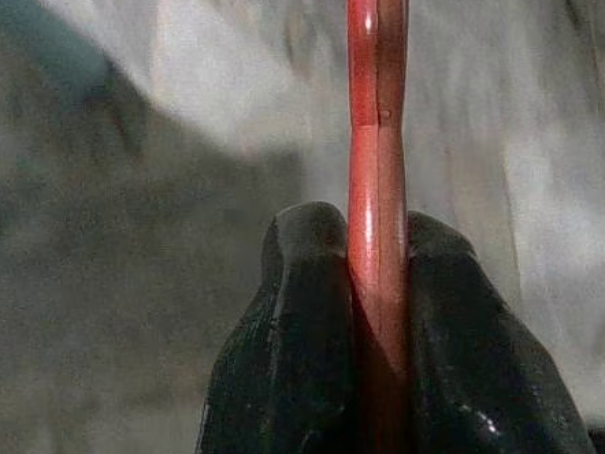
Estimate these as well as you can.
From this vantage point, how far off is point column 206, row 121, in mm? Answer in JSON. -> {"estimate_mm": 744}
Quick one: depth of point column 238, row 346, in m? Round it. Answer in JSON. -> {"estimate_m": 0.07}
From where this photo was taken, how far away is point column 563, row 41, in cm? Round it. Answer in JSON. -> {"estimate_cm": 73}
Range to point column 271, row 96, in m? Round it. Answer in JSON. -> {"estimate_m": 0.74}
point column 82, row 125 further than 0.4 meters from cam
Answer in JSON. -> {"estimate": true}
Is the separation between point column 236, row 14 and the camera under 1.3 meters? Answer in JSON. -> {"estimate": true}
